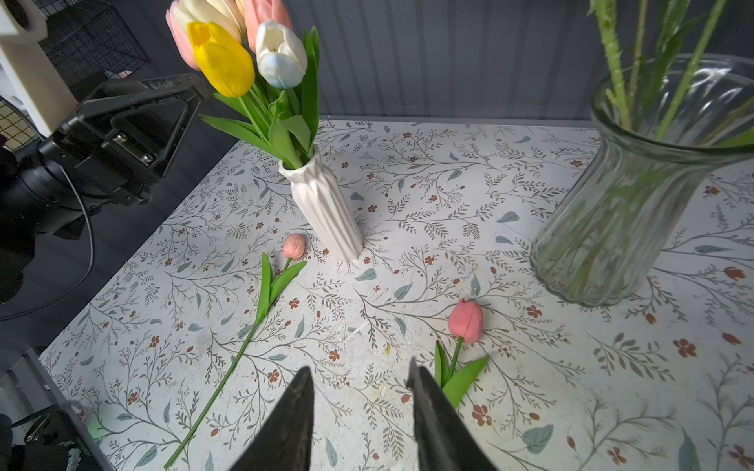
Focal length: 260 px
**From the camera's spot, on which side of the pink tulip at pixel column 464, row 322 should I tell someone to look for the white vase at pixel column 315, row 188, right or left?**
left

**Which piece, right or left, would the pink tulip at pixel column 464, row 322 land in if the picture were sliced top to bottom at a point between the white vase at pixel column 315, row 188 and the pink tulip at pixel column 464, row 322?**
right

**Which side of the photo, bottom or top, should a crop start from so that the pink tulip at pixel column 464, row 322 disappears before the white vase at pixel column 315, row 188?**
bottom

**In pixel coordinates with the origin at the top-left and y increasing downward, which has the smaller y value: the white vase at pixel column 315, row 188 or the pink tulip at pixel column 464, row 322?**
the white vase

